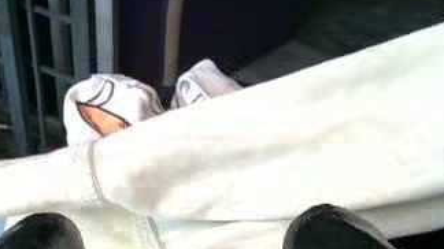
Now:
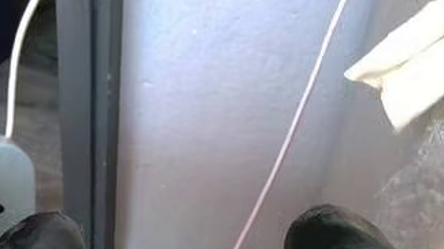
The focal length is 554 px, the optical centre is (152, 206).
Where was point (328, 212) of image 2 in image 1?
on the gripper
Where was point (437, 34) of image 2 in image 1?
out of view
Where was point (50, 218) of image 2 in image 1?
on the gripper
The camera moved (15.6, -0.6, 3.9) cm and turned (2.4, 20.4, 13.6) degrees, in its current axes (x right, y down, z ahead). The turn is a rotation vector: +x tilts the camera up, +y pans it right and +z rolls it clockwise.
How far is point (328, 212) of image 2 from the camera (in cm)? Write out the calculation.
In image 1: it moves with the camera, so can't triangulate
Estimated depth: about 9.9 cm
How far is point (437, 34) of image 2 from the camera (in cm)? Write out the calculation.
In image 1: out of view, so can't triangulate
Estimated depth: about 23.2 cm
